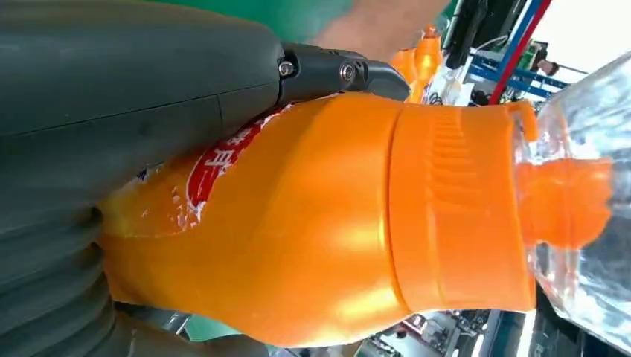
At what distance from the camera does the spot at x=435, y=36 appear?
The depth is 51.6 centimetres.
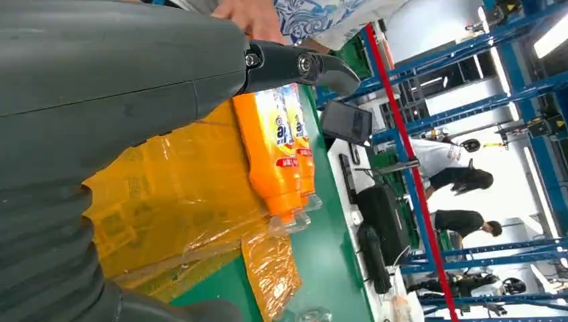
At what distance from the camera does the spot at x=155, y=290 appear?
The depth is 25.0 centimetres.
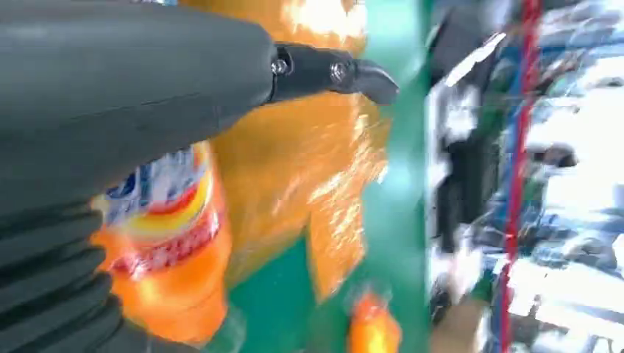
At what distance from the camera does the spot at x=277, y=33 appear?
The depth is 28.1 centimetres.
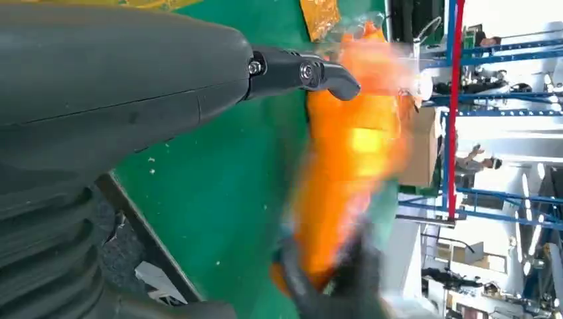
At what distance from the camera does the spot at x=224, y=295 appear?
The depth is 30.7 centimetres.
